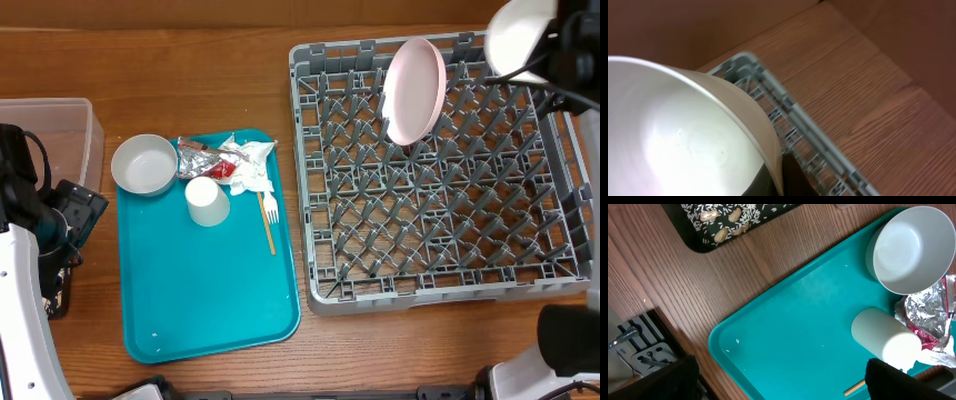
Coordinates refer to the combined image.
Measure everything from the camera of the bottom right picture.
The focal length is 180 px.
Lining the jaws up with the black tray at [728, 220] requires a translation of 8.1 centimetres left and 6.7 centimetres up.
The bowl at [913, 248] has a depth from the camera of 28.6 centimetres.
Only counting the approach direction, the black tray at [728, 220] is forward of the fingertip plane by 21.7 centimetres.
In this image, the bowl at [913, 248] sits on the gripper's right.
